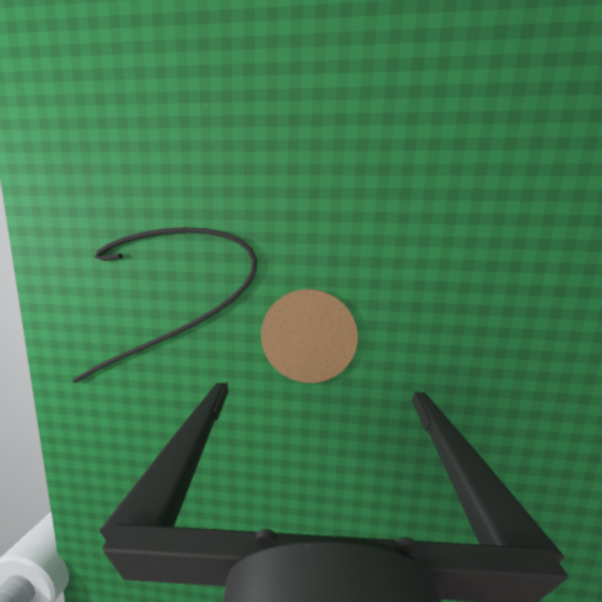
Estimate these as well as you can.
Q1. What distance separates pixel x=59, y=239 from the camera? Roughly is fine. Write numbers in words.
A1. Twenty-five centimetres.

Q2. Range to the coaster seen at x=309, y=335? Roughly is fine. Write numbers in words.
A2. Twenty-four centimetres.

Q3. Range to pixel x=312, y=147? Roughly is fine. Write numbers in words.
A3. Twenty-two centimetres.

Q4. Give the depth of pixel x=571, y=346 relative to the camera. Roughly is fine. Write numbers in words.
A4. Twenty-three centimetres.

